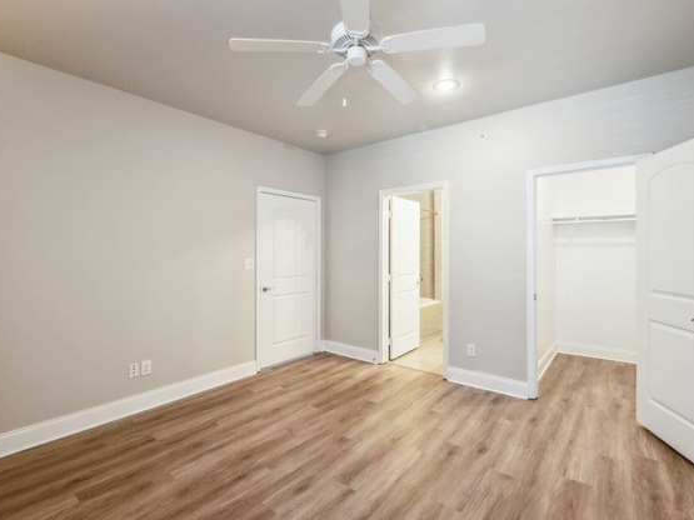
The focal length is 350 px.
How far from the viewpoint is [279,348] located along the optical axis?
4.22m

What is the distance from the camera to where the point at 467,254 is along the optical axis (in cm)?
355

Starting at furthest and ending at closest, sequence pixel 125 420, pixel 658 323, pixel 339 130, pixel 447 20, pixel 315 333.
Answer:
pixel 315 333 > pixel 339 130 > pixel 125 420 > pixel 658 323 > pixel 447 20

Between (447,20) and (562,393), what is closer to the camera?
(447,20)

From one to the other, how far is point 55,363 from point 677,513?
395 cm

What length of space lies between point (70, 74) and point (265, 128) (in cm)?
164

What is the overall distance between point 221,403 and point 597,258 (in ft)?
15.3

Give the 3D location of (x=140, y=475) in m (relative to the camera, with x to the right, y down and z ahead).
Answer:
(-1.26, 1.32, 2.15)

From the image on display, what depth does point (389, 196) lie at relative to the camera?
4265 mm

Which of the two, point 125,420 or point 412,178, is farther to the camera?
point 412,178

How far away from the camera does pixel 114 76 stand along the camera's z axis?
268 cm

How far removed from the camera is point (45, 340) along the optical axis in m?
2.55

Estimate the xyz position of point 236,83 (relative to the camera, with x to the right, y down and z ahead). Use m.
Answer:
(-0.87, -1.40, 2.77)

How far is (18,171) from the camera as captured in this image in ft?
8.03

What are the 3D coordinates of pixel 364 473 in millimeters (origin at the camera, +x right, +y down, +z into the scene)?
(108, 1311, 2148)

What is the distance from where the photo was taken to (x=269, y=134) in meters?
3.95

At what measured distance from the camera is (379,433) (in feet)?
8.61

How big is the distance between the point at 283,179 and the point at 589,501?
391 cm

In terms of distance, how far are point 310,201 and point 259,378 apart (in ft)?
7.46

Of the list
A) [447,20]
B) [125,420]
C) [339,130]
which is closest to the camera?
[447,20]

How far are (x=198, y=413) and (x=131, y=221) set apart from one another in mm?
1722

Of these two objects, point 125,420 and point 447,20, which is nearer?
point 447,20

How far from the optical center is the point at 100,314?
111 inches
